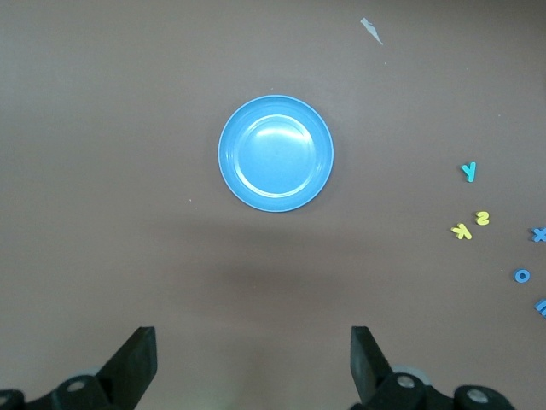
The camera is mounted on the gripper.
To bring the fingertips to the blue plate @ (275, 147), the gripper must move 0.010 m to the right, 0.132 m up and 0.424 m forward.
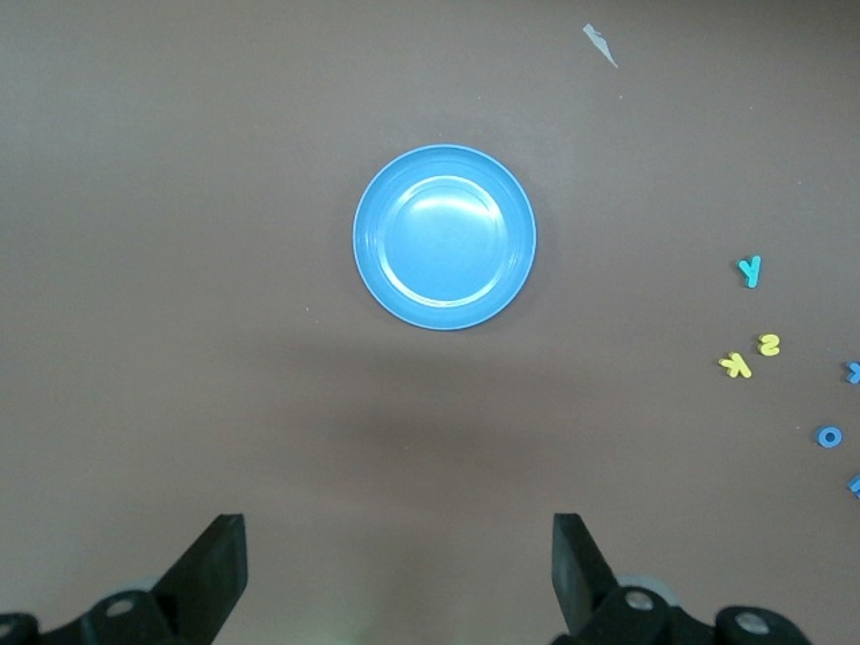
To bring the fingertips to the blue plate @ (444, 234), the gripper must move 0.021 m to the right, 0.129 m up and 0.421 m forward.
